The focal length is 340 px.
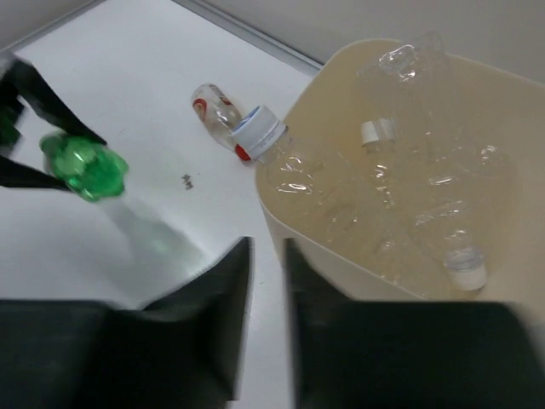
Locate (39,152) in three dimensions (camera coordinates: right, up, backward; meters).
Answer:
(-0.425, 0.088, -0.583)

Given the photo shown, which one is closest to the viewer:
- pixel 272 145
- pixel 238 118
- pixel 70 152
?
pixel 272 145

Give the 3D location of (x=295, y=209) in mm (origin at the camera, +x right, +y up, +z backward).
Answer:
(11, -5, -230)

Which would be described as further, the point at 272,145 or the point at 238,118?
the point at 238,118

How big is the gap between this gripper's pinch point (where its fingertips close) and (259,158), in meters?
0.083

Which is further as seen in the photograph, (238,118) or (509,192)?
(238,118)

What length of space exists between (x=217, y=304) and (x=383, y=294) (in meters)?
0.155

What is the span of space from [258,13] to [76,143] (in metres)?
0.486

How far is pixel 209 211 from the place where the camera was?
51.3 centimetres

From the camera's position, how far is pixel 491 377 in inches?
1.15

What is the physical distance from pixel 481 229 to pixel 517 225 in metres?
0.043

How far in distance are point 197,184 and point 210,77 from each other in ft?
0.807

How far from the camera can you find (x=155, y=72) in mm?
668

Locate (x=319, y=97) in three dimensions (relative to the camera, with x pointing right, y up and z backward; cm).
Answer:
(3.3, 8.6, -27.5)

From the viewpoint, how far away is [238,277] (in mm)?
98

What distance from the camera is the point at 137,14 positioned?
765mm

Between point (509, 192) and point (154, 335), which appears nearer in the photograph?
point (154, 335)

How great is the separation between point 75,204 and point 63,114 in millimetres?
225

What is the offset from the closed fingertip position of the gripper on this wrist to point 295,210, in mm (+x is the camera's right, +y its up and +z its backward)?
(16, 14, -80)

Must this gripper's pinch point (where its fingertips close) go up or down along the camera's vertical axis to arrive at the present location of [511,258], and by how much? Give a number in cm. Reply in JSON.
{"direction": "down", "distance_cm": 2.6}

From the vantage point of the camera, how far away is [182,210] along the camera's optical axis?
0.516m

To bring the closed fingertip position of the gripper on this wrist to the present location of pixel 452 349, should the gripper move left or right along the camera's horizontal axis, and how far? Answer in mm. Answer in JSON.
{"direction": "right", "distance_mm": 22}

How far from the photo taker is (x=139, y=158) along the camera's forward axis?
56.6cm

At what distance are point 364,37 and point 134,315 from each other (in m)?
0.609

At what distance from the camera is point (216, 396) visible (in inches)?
2.93

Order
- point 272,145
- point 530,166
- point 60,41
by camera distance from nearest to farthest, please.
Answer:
1. point 272,145
2. point 530,166
3. point 60,41

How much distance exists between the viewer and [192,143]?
57.7 centimetres
